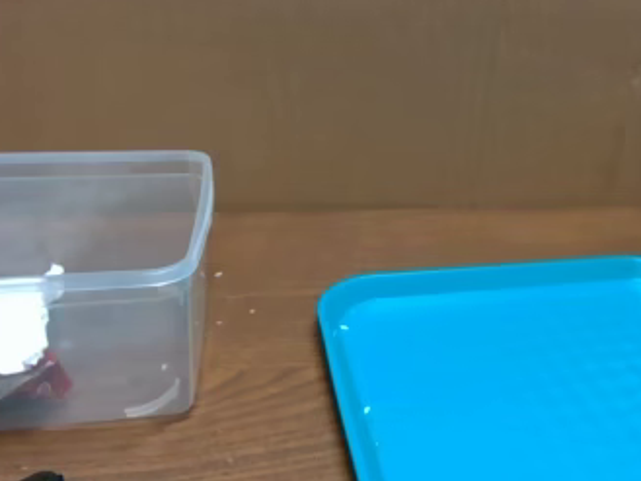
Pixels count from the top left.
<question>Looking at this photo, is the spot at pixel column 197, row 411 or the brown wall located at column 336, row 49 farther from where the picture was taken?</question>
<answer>the brown wall located at column 336, row 49</answer>
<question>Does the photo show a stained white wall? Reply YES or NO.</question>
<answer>NO</answer>
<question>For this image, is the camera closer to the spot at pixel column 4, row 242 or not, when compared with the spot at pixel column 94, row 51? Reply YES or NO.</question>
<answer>YES</answer>
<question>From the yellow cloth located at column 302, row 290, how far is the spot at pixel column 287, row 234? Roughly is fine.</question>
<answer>I can't see the yellow cloth here.</answer>
